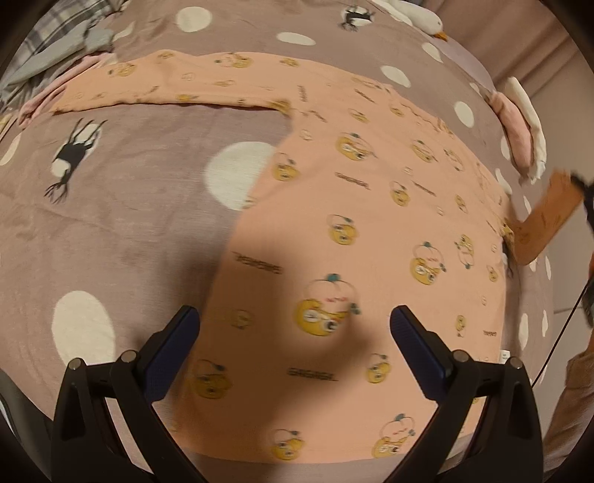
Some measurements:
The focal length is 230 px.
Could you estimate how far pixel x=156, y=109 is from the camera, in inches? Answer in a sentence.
Relative to the camera, pixel x=156, y=109 sits at a depth of 6.8 in.
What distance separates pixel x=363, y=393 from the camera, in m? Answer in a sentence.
Looking through the camera, pixel x=363, y=393 is about 0.142 m away.
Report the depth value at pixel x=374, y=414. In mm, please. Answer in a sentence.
The distance from the camera to pixel x=374, y=414 is 138 mm.
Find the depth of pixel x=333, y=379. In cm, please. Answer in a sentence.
Pixel x=333, y=379 appears at a camera distance of 14.0 cm.
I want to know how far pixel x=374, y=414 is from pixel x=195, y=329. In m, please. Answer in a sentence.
The distance of pixel x=374, y=414 from pixel x=195, y=329 is about 0.155 m.
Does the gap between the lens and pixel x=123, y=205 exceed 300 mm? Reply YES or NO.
NO
